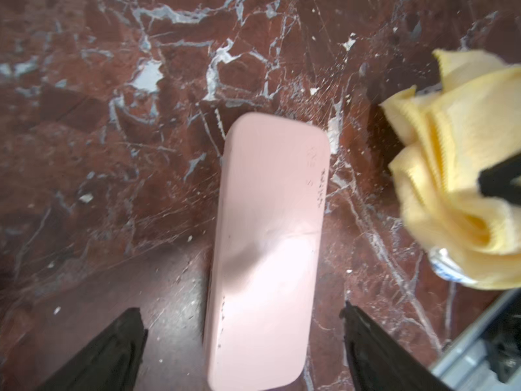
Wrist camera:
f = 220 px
To line the tool tip up with the yellow cloth at [461, 128], do you move up or down in the image?
(a) up
(b) down
(a) up
How far must I translate sideways so my jaws align with the yellow cloth at [461, 128]?
(a) 13.4 cm to the left
(b) 13.4 cm to the right
(b) 13.4 cm to the right
